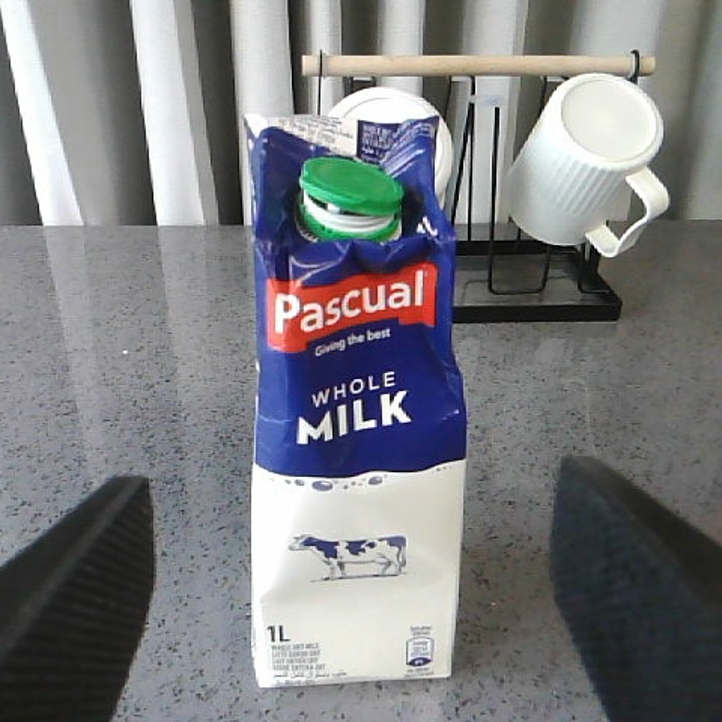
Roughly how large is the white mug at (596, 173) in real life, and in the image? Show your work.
Actual size ≈ 11.5 cm
Endpoints: (557, 245), (641, 92)
Size in pixels = √((641 - 557)² + (245 - 92)²) = 175 px
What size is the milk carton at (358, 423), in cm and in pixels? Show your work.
Actual size ≈ 20.3 cm
Endpoints: (357, 125), (359, 680)
Size in pixels = √((359 - 357)² + (680 - 125)²) = 555 px
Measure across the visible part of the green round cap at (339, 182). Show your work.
Actual size ≈ 2.8 cm
Endpoints: (303, 173), (400, 198)
Size in pixels = √((400 - 303)² + (198 - 173)²) = 100 px
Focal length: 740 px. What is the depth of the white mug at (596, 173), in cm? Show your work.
Distance from the camera = focal length × actual size / size in pixels = 740 × 11.5 / 175 = 48.6 cm
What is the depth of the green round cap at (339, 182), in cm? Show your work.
Distance from the camera = focal length × actual size / size in pixels = 740 × 2.8 / 100 = 20.7 cm
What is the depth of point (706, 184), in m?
0.734
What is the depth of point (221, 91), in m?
0.672
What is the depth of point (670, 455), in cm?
41.1
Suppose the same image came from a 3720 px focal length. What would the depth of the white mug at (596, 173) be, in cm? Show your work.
Distance from the camera = focal length × actual size / size in pixels = 3720 × 11.5 / 175 = 244.5 cm
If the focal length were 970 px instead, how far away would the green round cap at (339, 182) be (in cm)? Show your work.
Distance from the camera = focal length × actual size / size in pixels = 970 × 2.8 / 100 = 27.2 cm
